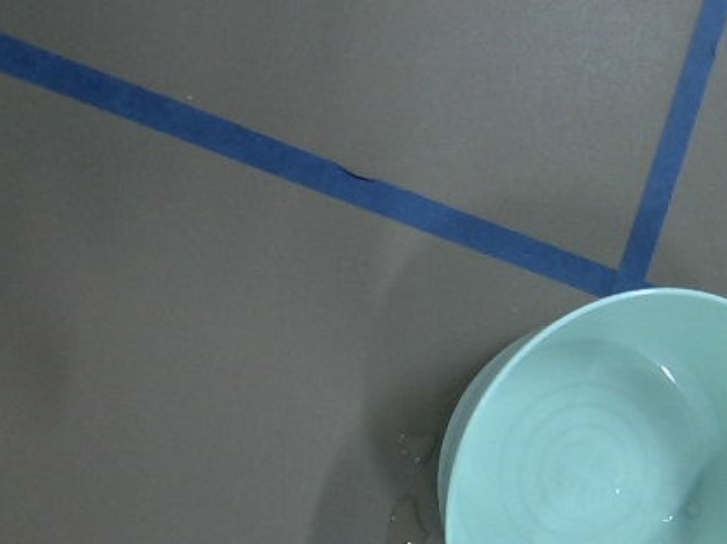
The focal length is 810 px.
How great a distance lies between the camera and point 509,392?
0.806 feet

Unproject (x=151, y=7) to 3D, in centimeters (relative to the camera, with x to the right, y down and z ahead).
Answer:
(-6.0, -7.5, 23.4)

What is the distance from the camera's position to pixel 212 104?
23.7 cm

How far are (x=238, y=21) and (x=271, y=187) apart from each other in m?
0.05

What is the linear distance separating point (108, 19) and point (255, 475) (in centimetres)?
13.8

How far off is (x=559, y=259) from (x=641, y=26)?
0.08 meters

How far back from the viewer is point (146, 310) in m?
0.23

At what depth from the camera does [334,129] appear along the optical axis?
243mm

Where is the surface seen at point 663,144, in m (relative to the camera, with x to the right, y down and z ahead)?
(0.096, -0.041, 0.261)

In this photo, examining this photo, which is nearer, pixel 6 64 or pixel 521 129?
pixel 6 64

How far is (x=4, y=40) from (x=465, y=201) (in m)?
0.14

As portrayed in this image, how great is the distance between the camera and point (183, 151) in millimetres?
235

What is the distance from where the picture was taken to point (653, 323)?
231mm

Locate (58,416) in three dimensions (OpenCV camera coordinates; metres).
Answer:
(-0.087, 0.041, 0.228)

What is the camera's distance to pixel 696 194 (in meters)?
0.26

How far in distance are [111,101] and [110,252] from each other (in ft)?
0.14

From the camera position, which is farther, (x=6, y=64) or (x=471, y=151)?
(x=471, y=151)

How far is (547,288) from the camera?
254 millimetres

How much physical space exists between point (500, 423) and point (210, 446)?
0.289ft

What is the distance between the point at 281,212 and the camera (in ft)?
0.79

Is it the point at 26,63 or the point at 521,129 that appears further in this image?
the point at 521,129
